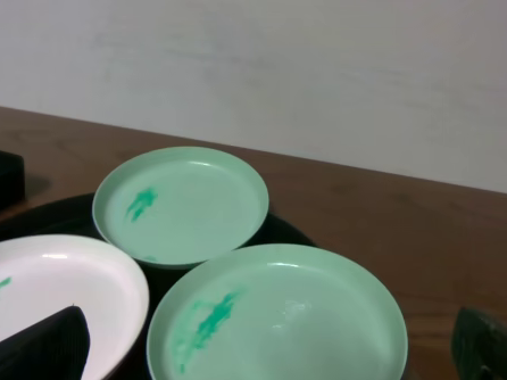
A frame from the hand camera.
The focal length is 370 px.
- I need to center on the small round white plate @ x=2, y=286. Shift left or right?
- Left.
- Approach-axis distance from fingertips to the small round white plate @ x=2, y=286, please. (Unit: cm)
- About 17.4 cm.
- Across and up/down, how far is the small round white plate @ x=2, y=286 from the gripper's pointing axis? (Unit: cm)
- Left by 21.8 cm, down by 11.7 cm.
